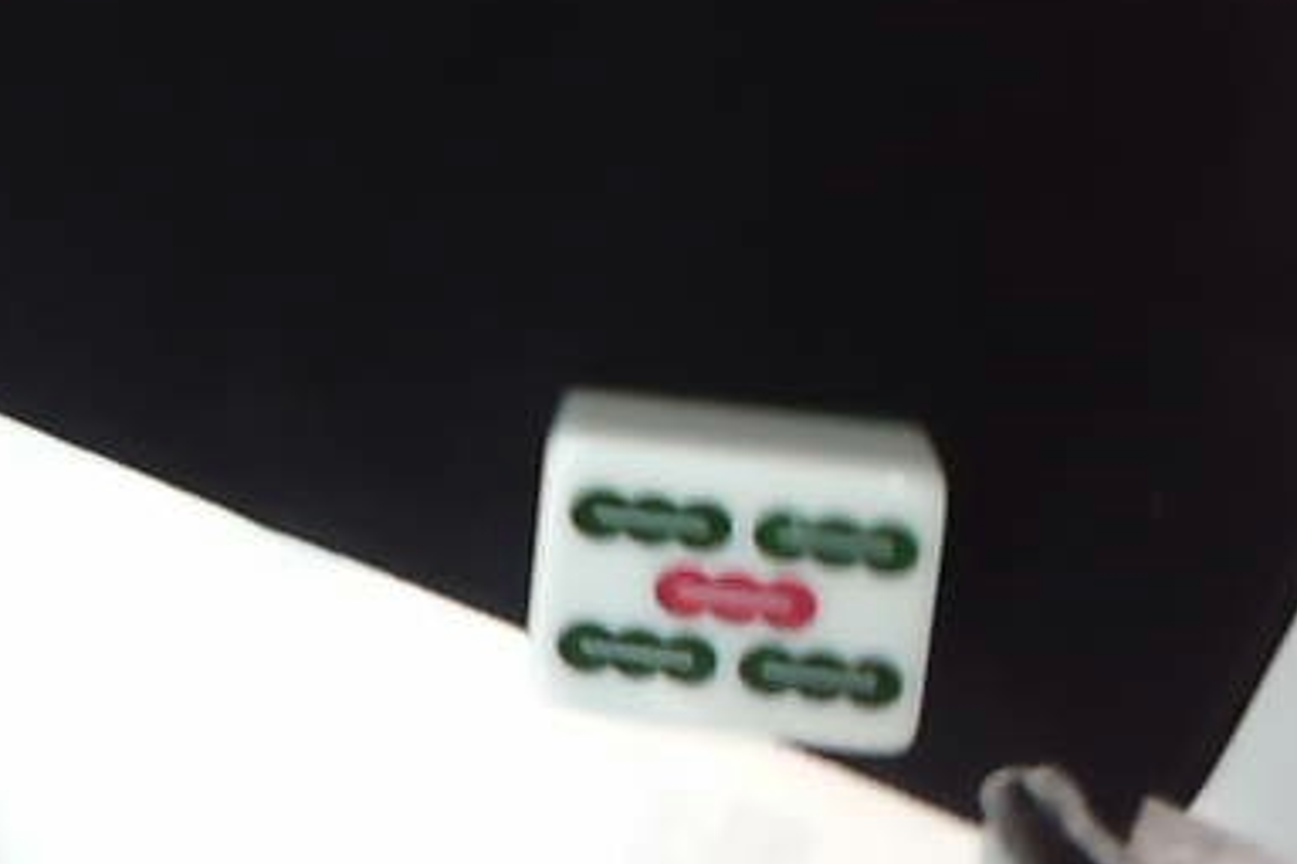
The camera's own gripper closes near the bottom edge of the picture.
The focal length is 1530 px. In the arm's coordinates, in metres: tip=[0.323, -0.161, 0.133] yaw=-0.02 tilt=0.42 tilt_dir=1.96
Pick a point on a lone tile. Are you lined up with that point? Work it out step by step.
Lone tile: at (739, 574)
Spot straight below the gripper: (616, 484)
Error right in the picture ≈ 0.014 m
Error up in the picture ≈ -0.010 m
Picture right, in the arm's axes = (cos(yaw), sin(yaw)) = (cos(-0.02), sin(-0.02)) = (1.000, -0.020)
Picture up, in the arm's axes = (-sin(yaw), cos(yaw)) = (0.020, 1.000)
Move = error right * picture right + error up * picture up = 0.014 * (1.000, -0.020) + (-0.010) * (0.020, 1.000) = (0.014, -0.010) m
New position = tip + move = (0.323, -0.161) + (0.014, -0.010) = (0.337, -0.171) m
Length of the move = sqrt(0.014^2 + (-0.010)^2) = 0.017 m
Lined up (within 0.02 m)? 0.017 < 0.02, so yes
